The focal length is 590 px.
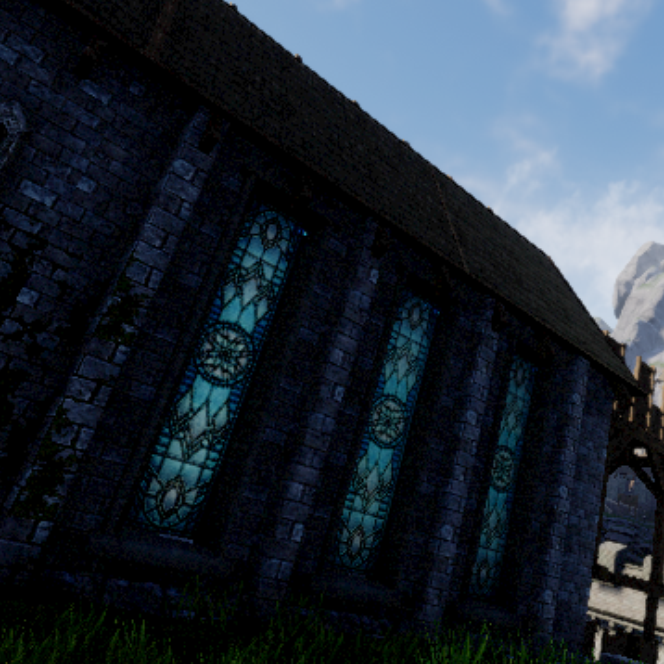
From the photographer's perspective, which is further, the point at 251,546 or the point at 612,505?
the point at 612,505

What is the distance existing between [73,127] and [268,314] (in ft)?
11.0

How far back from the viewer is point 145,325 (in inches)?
299

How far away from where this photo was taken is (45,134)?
7.34 meters

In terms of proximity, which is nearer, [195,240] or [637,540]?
[195,240]

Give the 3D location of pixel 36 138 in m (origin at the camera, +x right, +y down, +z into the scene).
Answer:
(-3.37, -2.27, 7.28)

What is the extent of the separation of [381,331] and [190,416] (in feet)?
10.6

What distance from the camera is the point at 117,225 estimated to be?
7.71m

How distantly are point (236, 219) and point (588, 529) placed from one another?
398 inches

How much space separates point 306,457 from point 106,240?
3812 millimetres

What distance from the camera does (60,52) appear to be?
24.6 feet

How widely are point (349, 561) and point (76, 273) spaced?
5585mm

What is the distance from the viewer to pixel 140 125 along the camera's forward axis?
7949 millimetres

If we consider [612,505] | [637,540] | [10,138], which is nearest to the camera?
[10,138]

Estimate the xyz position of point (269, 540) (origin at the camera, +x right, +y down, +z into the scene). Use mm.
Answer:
(-751, 2698, 8092)

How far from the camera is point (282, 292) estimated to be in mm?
8950

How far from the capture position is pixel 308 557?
338 inches

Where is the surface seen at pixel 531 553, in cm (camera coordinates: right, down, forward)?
(387, 423, 1123)

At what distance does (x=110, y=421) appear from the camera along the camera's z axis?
288 inches

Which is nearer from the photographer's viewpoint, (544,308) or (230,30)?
(230,30)

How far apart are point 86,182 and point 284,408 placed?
3826mm

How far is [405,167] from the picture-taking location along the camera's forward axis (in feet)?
38.2

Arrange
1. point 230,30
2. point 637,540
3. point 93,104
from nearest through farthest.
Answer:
point 93,104 < point 230,30 < point 637,540
